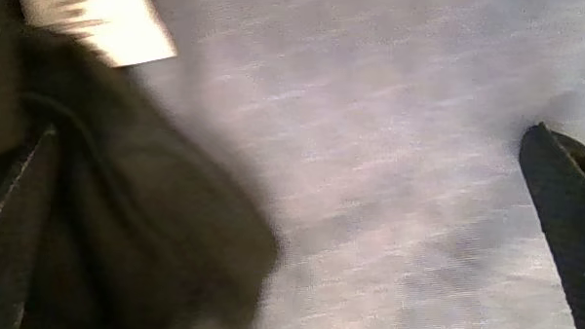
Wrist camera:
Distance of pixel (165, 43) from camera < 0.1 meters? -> nope
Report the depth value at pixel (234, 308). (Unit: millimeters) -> 148 millimeters
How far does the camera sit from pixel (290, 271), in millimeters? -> 147 millimeters
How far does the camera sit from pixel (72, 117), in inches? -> 4.7 inches
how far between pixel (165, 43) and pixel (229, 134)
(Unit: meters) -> 0.023 meters
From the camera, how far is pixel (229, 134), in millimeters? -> 132 millimeters
